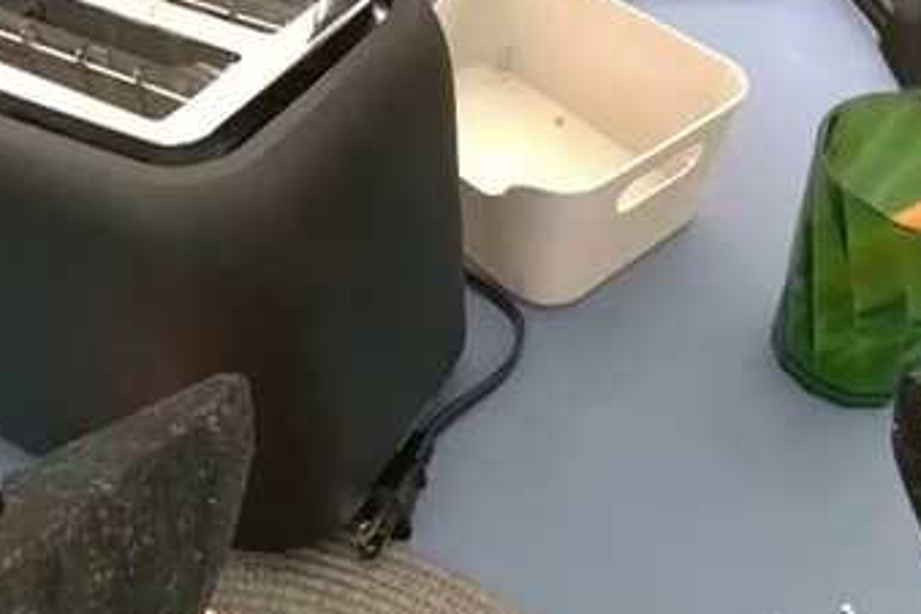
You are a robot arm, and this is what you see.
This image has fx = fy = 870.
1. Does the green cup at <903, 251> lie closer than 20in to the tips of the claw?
Yes
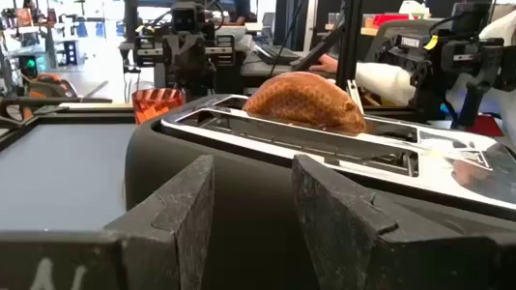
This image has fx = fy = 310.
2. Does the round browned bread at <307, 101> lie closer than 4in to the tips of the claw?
No
